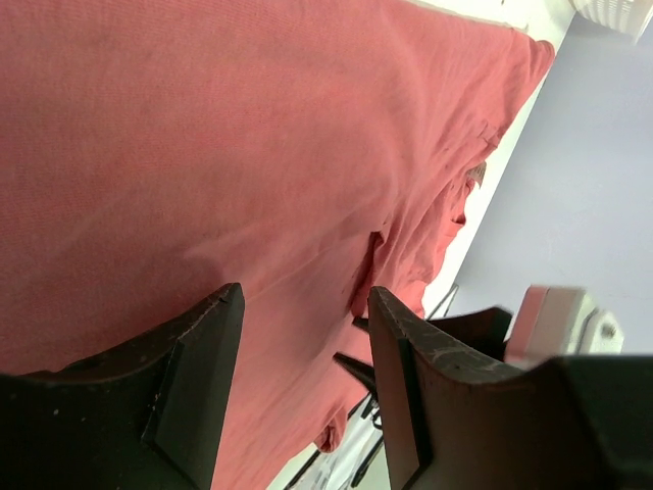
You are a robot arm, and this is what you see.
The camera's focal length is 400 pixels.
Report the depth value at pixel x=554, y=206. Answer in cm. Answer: Approx. 71.9 cm
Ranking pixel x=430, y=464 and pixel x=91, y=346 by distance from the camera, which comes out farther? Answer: Pixel x=91, y=346
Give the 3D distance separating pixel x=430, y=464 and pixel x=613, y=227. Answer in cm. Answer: Approx. 78.1 cm
